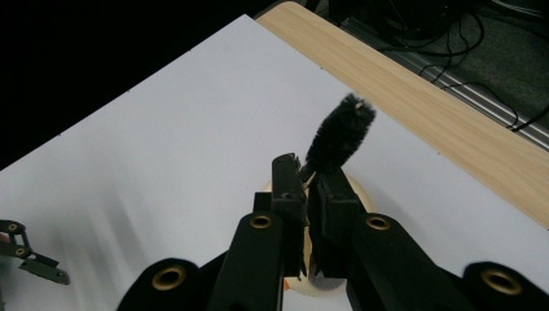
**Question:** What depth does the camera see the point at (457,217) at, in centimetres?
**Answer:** 29.2 centimetres

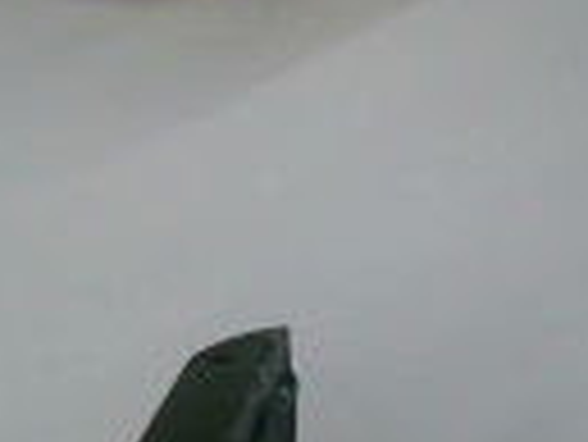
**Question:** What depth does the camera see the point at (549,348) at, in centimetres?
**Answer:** 20.2 centimetres

